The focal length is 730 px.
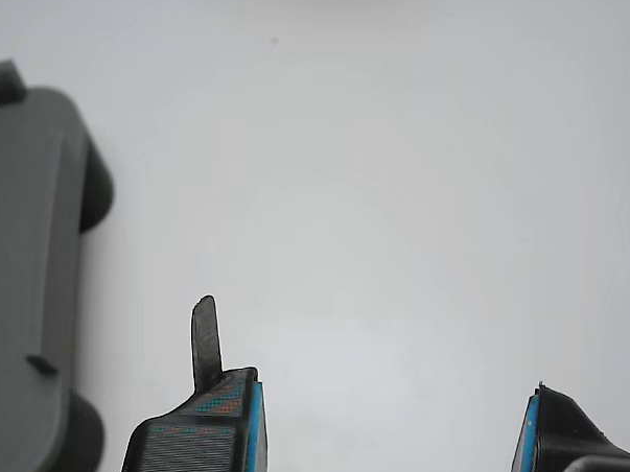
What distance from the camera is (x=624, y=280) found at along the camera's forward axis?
28.9 centimetres

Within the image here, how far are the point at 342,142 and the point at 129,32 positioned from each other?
0.138m

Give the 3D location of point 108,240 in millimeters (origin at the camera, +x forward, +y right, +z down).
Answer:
(310, -92, 2)

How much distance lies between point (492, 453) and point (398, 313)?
6.9cm

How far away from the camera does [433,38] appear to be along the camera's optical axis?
1.151ft

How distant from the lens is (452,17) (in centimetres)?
35.7

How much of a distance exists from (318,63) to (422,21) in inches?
2.42

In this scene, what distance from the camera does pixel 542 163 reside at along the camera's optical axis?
0.316m

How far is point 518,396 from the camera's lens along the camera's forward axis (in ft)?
0.890

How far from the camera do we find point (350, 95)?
0.336m

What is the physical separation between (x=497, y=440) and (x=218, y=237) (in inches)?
5.68

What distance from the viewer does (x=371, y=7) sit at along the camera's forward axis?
362mm

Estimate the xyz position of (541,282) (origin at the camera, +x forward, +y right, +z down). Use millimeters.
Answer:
(291, 95, 19)

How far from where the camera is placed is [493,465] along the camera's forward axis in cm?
26.0

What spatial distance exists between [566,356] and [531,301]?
28 mm

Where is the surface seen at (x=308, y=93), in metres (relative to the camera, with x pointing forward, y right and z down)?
(0.338, -0.003, -0.068)

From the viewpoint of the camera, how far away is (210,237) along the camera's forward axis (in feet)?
1.011

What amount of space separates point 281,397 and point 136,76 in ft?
0.590
